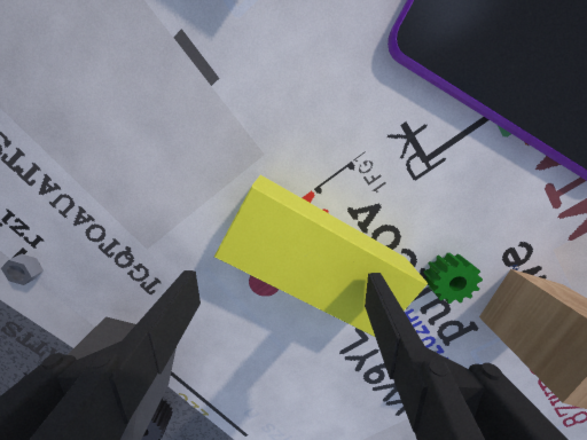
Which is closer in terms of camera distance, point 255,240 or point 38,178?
point 255,240

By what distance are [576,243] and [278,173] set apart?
0.620 ft

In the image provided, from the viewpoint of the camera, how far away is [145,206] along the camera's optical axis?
0.514 feet

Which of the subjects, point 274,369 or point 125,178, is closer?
point 125,178

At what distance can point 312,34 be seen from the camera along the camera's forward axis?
5.00 inches

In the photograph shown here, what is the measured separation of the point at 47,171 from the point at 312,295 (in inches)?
6.57

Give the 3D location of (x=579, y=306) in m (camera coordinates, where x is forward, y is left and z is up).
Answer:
(0.138, -0.151, -0.046)

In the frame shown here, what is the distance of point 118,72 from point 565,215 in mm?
263

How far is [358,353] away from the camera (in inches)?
7.57

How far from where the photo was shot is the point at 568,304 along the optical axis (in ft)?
0.444

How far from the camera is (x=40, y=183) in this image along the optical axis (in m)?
0.153

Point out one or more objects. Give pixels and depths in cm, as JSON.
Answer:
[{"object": "gear", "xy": [447, 272], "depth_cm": 15.4}, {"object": "block", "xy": [313, 254], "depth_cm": 13.2}, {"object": "nut", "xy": [17, 274], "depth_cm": 16.8}, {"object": "phone", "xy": [506, 65], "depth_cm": 12.3}, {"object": "coin", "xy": [261, 287], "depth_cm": 17.2}]

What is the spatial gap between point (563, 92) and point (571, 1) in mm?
37

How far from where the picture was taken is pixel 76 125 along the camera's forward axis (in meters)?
0.142

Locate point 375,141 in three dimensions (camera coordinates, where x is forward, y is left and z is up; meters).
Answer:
(0.143, -0.045, 0.043)

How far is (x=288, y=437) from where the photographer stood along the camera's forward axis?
223 mm

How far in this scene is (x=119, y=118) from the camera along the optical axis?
14.1 cm

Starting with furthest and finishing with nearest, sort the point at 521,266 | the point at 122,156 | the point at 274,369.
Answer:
1. the point at 274,369
2. the point at 521,266
3. the point at 122,156
